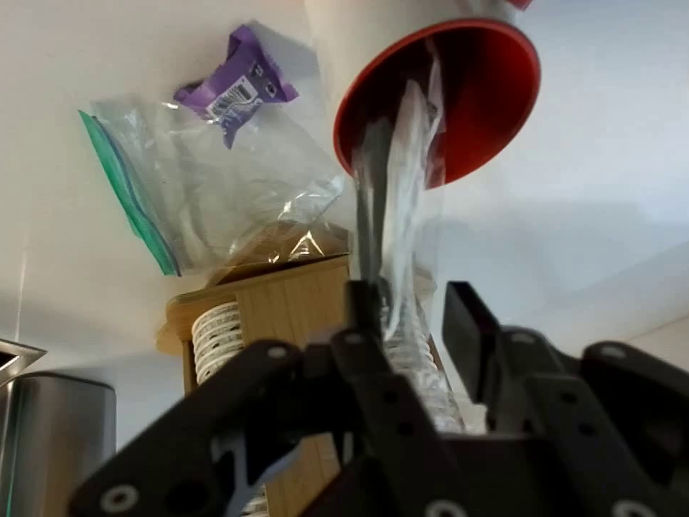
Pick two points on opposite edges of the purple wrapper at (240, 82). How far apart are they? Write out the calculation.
Actual span ~ 5.1 cm
Opposite edges: (199, 115), (271, 59)
Apparent span = sqrt((271 - 199)**2 + (115 - 59)**2) = 91 px
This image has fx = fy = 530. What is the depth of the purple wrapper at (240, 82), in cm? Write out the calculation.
Distance from the camera = focal length * actual span / apparent span = 530 * 5.1 / 91 = 29.7 cm
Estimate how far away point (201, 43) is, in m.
0.286
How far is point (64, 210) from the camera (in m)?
0.365
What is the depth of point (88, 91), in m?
0.295
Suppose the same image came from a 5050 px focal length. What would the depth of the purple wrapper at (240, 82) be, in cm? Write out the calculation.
Distance from the camera = focal length * actual span / apparent span = 5050 * 5.1 / 91 = 283.0 cm
